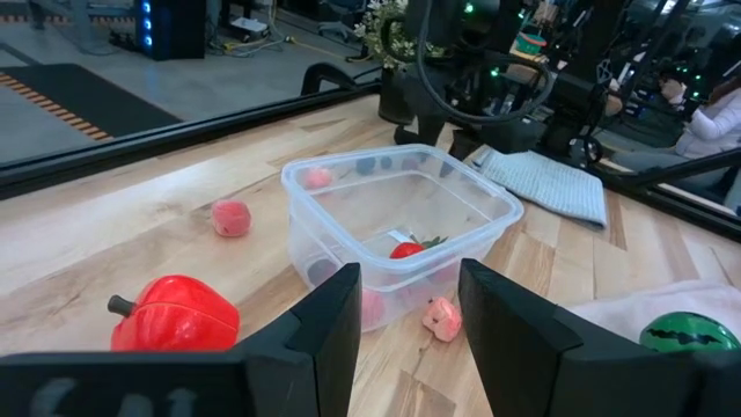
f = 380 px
> How far is the red pepper at (181, 317) from my fingertips?
134mm
> How far is it from the fingertips to the pink berry at (229, 214)?
232mm
